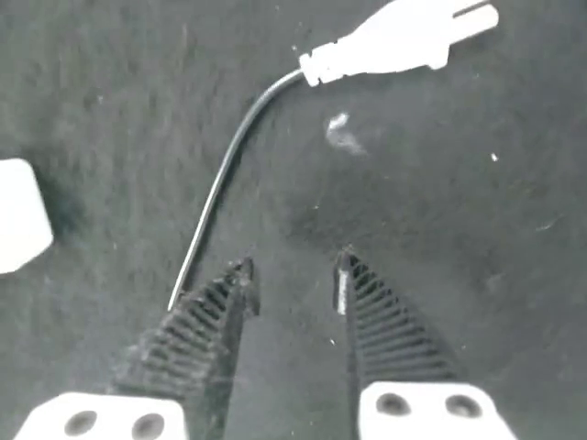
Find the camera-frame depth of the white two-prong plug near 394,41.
The white two-prong plug near 394,41 sits about 4.6 inches away.
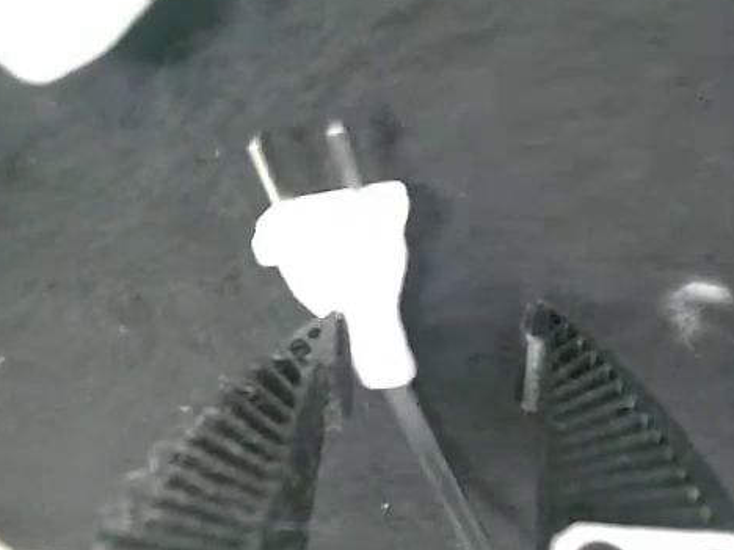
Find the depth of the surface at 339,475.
The surface at 339,475 sits about 5.9 inches away.
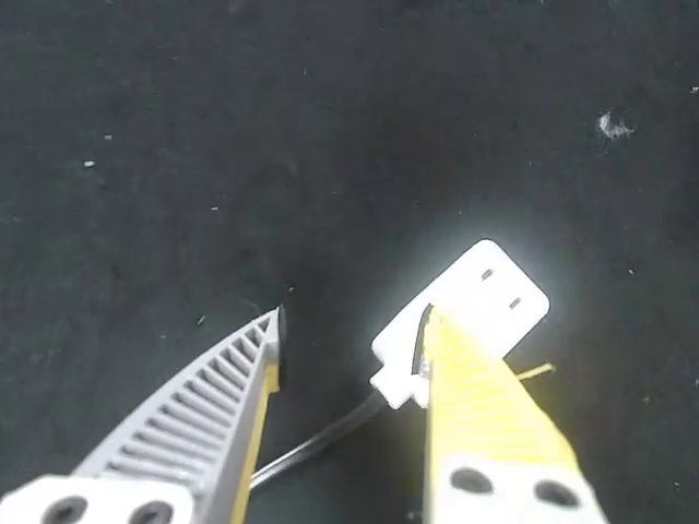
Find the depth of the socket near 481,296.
The socket near 481,296 sits about 5.9 inches away.
